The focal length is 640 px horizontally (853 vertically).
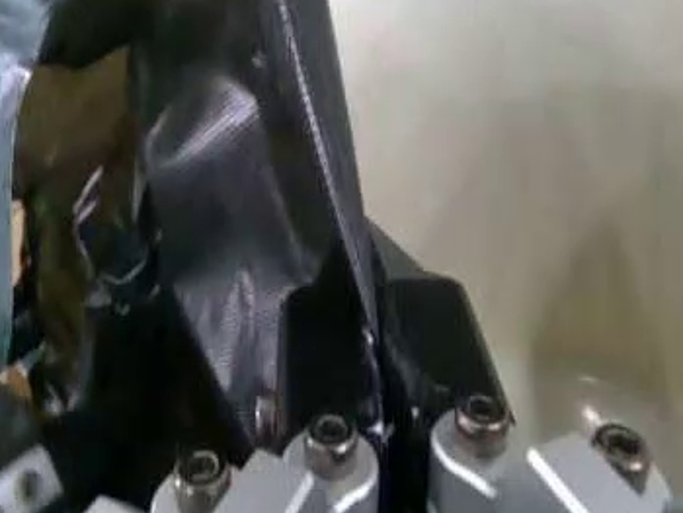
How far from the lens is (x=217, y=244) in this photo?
0.414ft

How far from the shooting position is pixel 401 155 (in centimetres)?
29.0

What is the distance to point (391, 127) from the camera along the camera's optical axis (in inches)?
11.17

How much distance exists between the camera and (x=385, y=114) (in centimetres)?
28.1

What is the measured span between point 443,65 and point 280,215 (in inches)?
6.51

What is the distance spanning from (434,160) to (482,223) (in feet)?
0.114

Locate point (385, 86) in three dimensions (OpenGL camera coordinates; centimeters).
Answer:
(1.8, 5.5, -27.5)

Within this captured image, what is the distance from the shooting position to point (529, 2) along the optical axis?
24.1cm

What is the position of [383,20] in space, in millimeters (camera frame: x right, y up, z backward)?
(17, 73, -261)

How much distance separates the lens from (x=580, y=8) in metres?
0.232

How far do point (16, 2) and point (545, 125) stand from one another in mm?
202

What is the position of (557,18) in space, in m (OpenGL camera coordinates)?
(0.079, 0.066, -0.239)

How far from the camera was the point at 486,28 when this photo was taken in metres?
0.254

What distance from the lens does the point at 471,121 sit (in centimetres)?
28.1

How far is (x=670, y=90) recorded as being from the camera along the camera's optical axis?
22.9 centimetres

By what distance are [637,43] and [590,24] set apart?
17 mm
